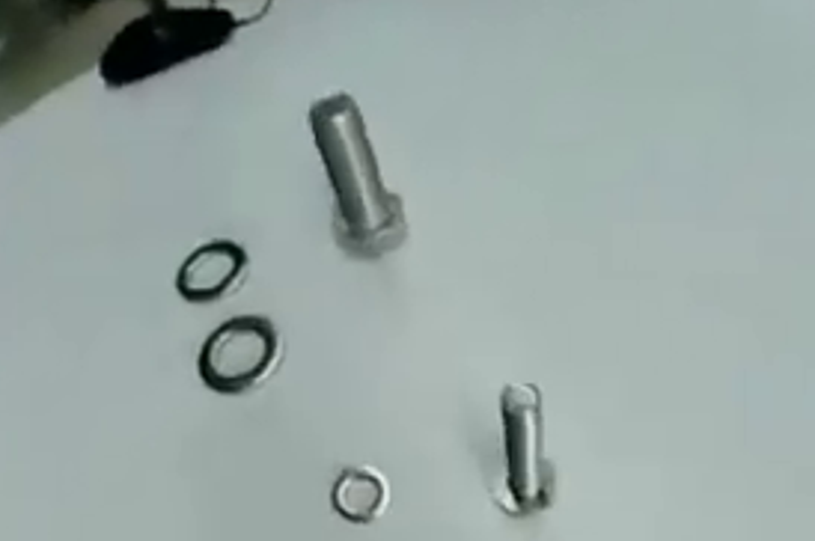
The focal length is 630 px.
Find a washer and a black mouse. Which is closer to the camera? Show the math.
Washer: at (251, 328), depth ≈ 25.1 cm
Black mouse: at (174, 34), depth ≈ 42.1 cm
Compare the depths: 25.1 < 42.1
Answer: washer
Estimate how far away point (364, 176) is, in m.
0.235
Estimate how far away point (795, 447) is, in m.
0.164
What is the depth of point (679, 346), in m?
0.198
